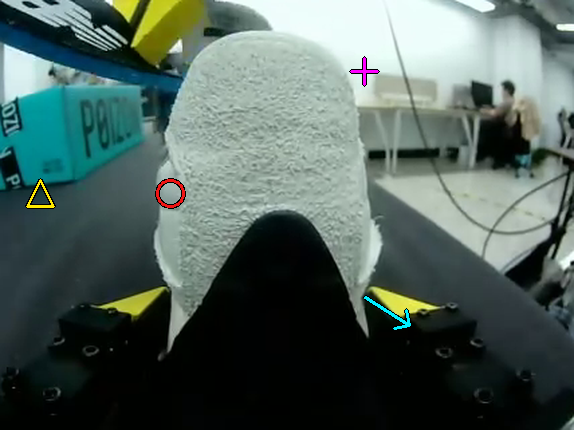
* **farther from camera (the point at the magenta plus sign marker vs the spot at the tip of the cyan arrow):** the point at the magenta plus sign marker
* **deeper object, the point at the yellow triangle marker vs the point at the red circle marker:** the point at the yellow triangle marker
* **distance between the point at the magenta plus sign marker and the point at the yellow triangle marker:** 3485 mm
